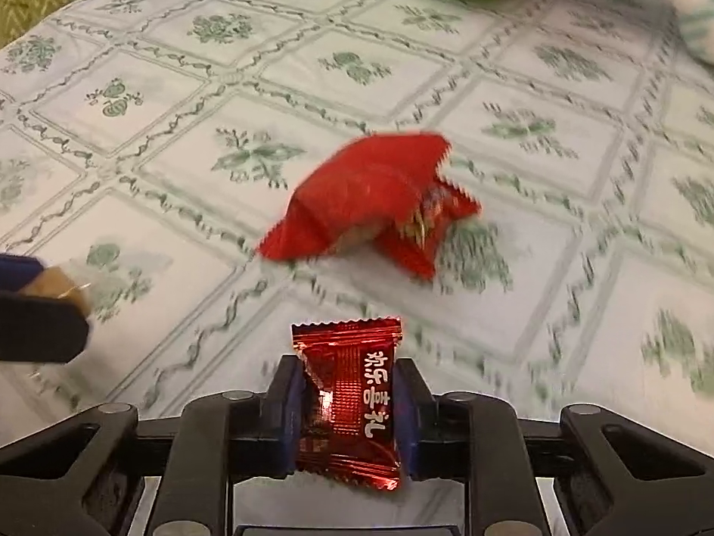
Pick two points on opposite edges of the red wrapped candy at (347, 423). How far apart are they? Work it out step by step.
True size ≈ 4.2 cm
Opposite edges: (347, 322), (347, 482)
Size in pixels = 482 - 322 = 160 px
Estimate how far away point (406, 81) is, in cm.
29.2
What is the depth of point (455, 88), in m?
0.287
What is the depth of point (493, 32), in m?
0.338
